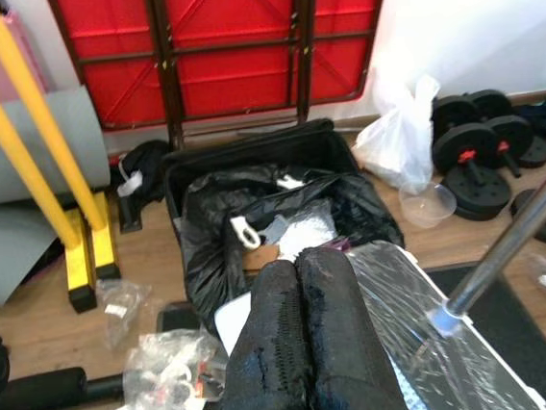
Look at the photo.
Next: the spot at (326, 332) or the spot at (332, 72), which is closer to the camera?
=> The spot at (326, 332)
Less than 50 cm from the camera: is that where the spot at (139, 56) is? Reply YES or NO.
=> NO
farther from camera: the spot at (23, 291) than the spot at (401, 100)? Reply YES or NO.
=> NO
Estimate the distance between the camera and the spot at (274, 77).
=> 116.1 cm
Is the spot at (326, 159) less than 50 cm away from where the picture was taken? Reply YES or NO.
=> NO
